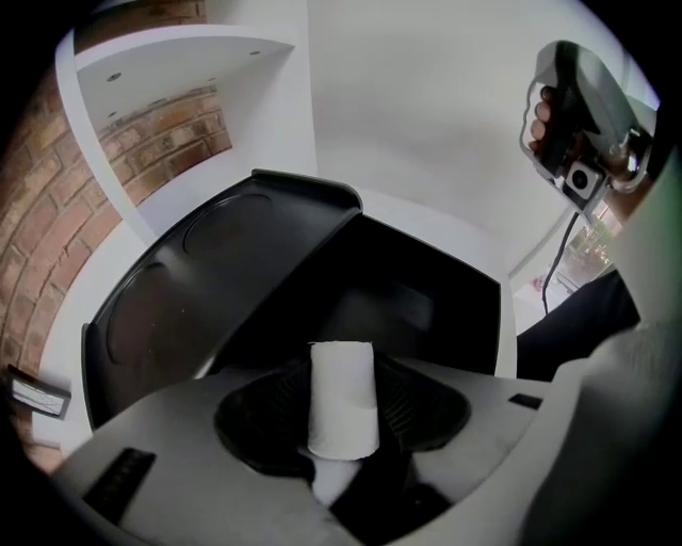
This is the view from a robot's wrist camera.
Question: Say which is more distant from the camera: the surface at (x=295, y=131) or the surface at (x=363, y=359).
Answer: surface at (x=295, y=131)

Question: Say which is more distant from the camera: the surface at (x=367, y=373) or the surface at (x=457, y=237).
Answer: surface at (x=457, y=237)

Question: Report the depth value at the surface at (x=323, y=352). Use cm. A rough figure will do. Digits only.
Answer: 9

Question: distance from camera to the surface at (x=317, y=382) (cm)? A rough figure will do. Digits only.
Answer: 8

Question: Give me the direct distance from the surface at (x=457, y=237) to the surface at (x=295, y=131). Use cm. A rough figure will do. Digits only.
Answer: 35

